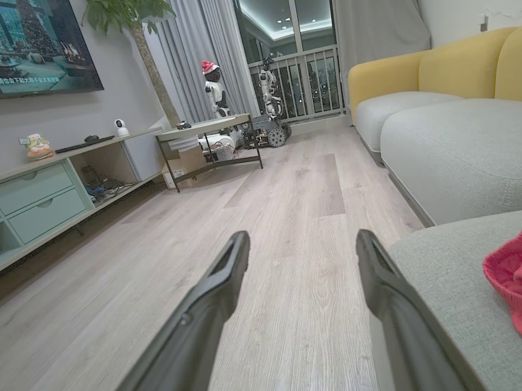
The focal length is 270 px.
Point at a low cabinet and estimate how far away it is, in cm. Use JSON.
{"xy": [35, 190], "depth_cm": 135.9}
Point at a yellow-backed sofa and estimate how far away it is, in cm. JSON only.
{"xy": [497, 71], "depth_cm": 142.7}
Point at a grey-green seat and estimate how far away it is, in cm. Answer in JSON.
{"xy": [458, 293], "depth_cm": 27.3}
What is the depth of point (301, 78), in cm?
384.0
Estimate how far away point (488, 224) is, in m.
0.368
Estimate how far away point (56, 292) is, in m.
1.162
